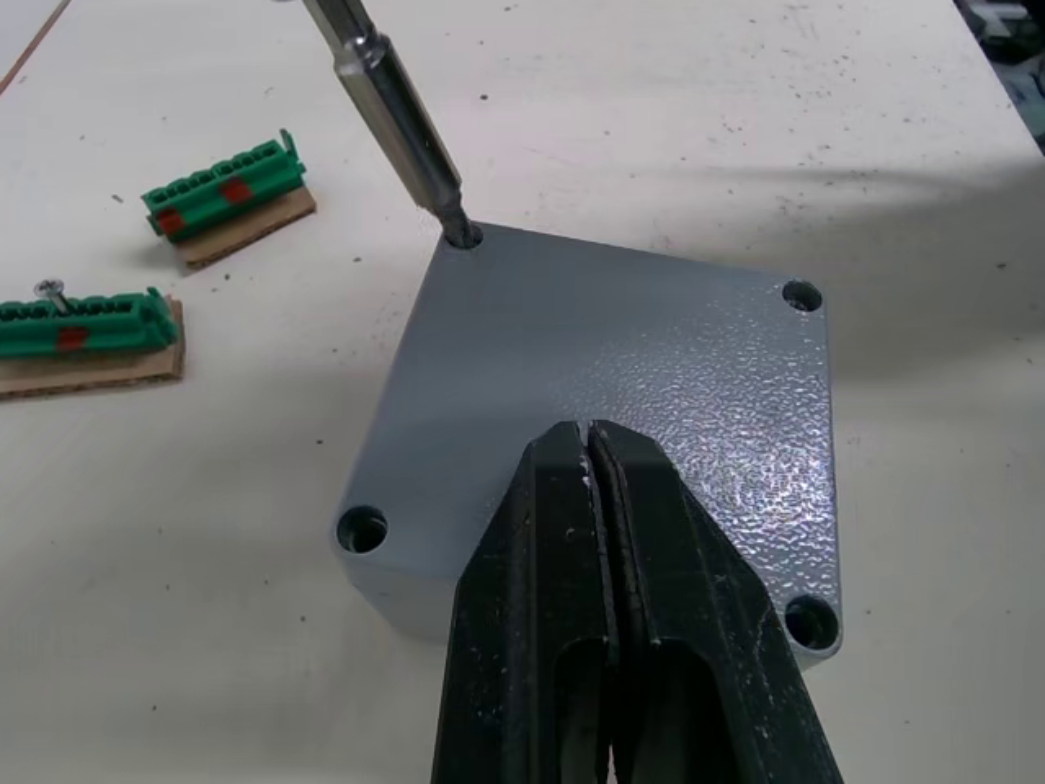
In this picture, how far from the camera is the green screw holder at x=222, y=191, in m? Its depth is about 0.19 m.
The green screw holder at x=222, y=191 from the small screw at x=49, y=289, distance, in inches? It comes to 2 in.
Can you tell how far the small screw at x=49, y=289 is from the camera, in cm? 16 cm or so.
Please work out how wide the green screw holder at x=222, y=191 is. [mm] It's about 16 mm across.
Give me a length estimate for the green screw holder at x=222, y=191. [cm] Around 5 cm long.
